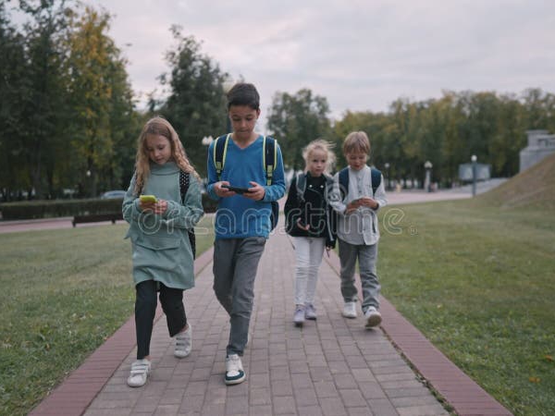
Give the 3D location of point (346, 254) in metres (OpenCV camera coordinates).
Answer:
(0.69, 0.47, 4.78)

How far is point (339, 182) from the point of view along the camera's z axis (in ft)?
15.8

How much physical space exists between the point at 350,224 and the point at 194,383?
215 cm

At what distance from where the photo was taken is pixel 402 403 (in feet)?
9.86

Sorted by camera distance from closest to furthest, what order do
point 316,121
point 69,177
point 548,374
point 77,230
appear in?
point 548,374, point 77,230, point 69,177, point 316,121

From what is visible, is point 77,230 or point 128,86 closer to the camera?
point 77,230

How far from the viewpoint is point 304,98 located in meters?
71.4

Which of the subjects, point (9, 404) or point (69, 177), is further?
point (69, 177)

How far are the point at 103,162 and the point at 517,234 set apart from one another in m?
31.5

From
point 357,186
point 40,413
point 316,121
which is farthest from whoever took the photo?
point 316,121

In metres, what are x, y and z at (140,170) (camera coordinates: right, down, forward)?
(-1.01, -0.27, 3.51)

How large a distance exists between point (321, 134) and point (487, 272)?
6389 centimetres

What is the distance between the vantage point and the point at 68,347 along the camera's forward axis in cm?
423

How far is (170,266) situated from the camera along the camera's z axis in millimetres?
3424

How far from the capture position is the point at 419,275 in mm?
7461

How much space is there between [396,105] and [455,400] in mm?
77760

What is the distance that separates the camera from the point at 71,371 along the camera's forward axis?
144 inches

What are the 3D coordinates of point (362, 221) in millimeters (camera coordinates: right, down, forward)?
(820, 130, 4641)

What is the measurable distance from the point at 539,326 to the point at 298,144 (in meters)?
65.1

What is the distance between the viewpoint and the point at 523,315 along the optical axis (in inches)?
200

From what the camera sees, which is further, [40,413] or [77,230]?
[77,230]

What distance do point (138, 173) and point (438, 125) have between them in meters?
67.3

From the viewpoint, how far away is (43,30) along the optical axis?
29.7 meters
